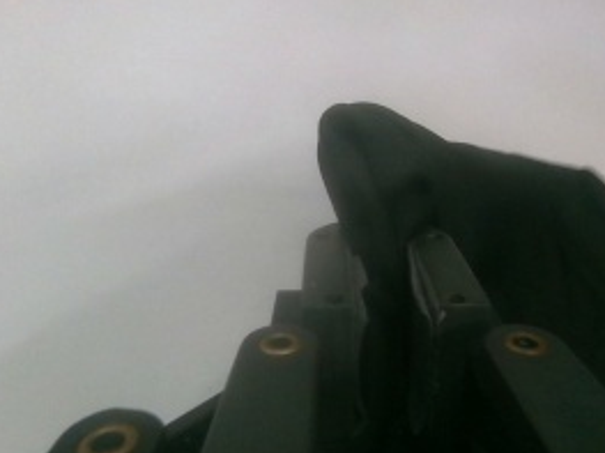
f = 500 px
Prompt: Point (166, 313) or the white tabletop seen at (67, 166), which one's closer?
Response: point (166, 313)

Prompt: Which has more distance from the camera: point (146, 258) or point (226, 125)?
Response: point (226, 125)

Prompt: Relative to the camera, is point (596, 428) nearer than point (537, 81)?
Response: Yes.

